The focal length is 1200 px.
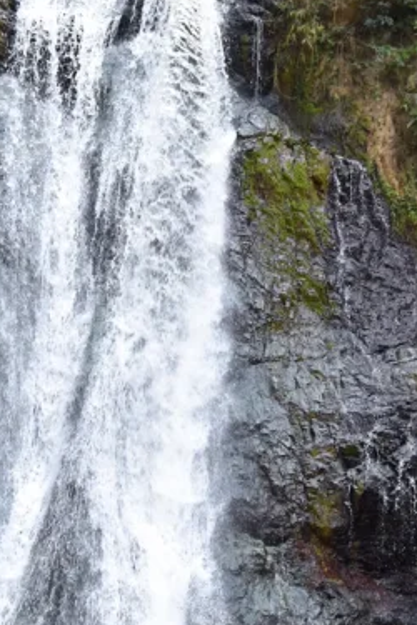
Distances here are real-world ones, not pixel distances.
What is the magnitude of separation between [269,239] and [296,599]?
424 cm

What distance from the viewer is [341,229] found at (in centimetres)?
1316

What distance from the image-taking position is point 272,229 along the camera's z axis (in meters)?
13.1

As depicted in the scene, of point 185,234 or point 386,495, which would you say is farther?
point 185,234

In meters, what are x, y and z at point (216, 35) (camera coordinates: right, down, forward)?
(0.08, -3.35, 15.03)

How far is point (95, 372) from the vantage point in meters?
12.3

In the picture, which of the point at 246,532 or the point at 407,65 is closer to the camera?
the point at 246,532

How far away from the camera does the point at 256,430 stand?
1152 centimetres

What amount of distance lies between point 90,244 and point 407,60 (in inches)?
172

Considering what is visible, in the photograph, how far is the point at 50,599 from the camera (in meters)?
10.4

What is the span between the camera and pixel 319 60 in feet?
47.5

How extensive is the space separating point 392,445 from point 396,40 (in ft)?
18.9

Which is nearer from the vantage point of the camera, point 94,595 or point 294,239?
point 94,595

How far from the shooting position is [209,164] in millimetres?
13744

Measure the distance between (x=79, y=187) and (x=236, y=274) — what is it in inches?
87.5

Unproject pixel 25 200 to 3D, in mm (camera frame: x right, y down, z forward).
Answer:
(-2050, -1245, 13524)

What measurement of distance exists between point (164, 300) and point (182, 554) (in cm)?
303

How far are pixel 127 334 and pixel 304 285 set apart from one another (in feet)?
6.32

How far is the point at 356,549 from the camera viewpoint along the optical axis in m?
10.7

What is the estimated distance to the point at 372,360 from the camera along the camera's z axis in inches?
476

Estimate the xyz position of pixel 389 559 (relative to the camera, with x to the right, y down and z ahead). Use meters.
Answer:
(1.63, 2.22, 10.68)
